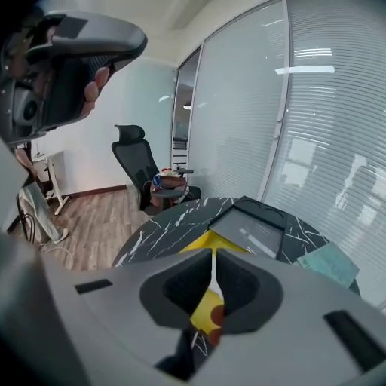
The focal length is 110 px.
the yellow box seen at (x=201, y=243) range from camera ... 30 centimeters
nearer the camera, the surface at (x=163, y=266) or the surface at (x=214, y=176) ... the surface at (x=163, y=266)
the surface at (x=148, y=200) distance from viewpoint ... 96 centimeters
